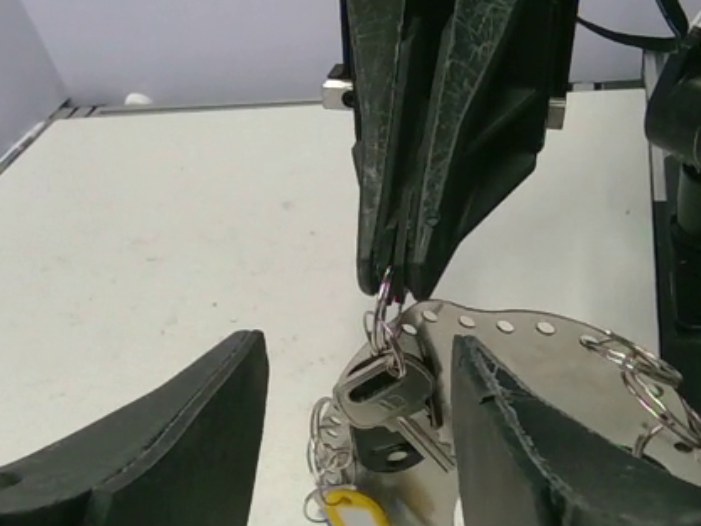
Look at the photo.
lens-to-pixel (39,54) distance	97 centimetres.
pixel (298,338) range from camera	55 centimetres.
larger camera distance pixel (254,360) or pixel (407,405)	Pixel (407,405).
